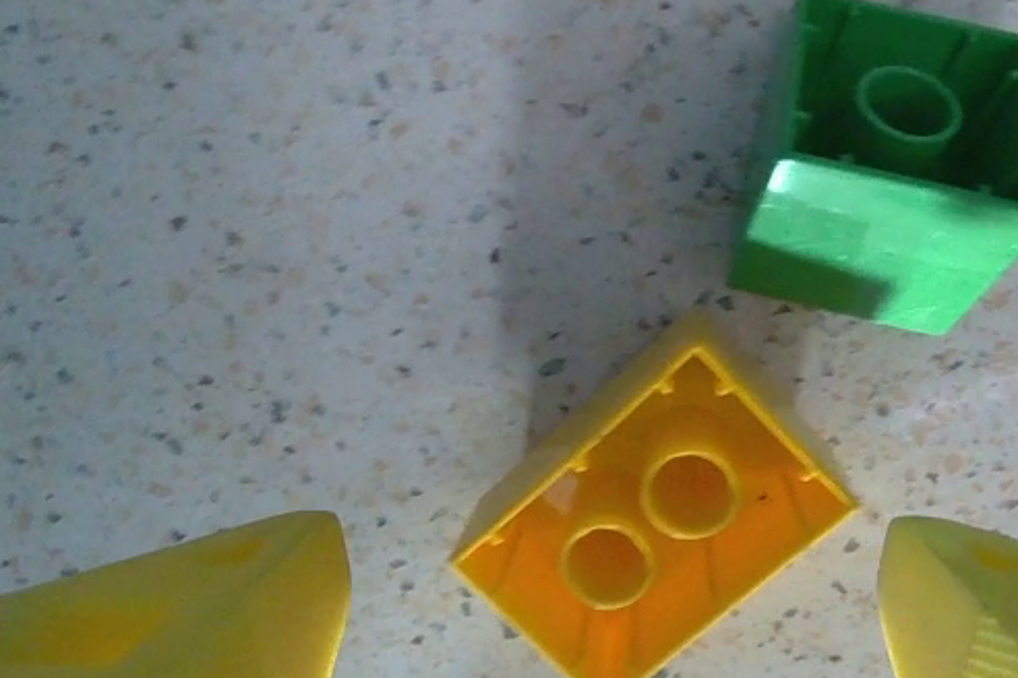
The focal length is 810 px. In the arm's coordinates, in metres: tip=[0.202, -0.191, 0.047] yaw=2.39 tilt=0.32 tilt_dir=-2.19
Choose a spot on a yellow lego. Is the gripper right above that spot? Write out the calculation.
Yellow lego: pixel (679, 488)
Going straight down, the gripper lands at: (616, 496)
Gap right in the image ~ 0.009 m
Gap up in the image ~ 0.002 m
Image right, in the arm's axes = (cos(yaw), sin(yaw)) = (cos(2.39), sin(2.39)) = (-0.731, 0.683)
Image up, in the arm's axes = (-sin(yaw), cos(yaw)) = (-0.683, -0.731)
Move = gap right * image right + gap up * image up = 0.009 * (-0.731, 0.683) + 0.002 * (-0.683, -0.731) = (-0.008, 0.005) m
Target = tip + move = (0.202, -0.191) + (-0.008, 0.005) = (0.194, -0.186) m
Distance to move = sqrt((-0.008)**2 + 0.005**2) = 0.009 m
Lined up (within 0.02 m)? 0.009 < 0.02, so yes
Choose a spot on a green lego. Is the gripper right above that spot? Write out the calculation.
Green lego: pixel (896, 178)
Going straight down, the gripper lands at: (616, 496)
Gap right in the image ~ 0.032 m
Gap up in the image ~ 0.043 m
Image right, in the arm's axes = (cos(yaw), sin(yaw)) = (cos(2.39), sin(2.39)) = (-0.731, 0.683)
Image up, in the arm's axes = (-sin(yaw), cos(yaw)) = (-0.683, -0.731)
Move = gap right * image right + gap up * image up = 0.032 * (-0.731, 0.683) + 0.043 * (-0.683, -0.731) = (-0.053, -0.010) m
Target = tip + move = (0.202, -0.191) + (-0.053, -0.010) = (0.149, -0.201) m
Distance to move = sqrt((-0.053)**2 + (-0.010)**2) = 0.054 m
Lined up (within 0.02 m)? 0.054 >= 0.02, so no
